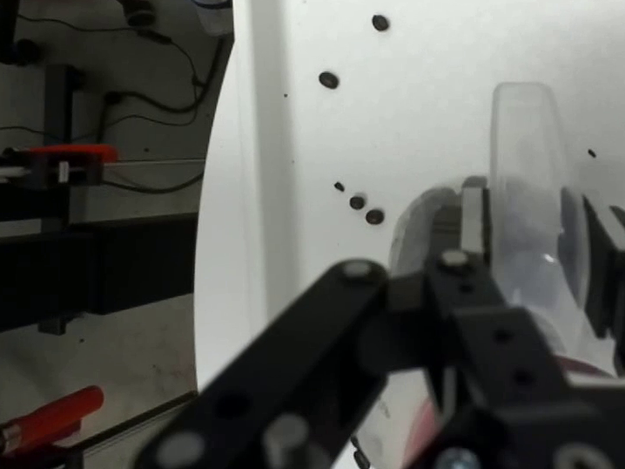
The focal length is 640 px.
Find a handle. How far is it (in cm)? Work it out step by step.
Location: (48, 424)
Edges: (20, 437), (103, 399)
Apparent span = sqrt((103 - 20)**2 + (437 - 399)**2) = 91 px
Actual span ~ 6.9 cm
Distance = focal length * actual span / apparent span = 640 * 6.9 / 91 = 48.5 cm
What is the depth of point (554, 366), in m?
0.093
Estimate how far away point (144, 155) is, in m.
1.426
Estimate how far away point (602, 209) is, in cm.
15.6
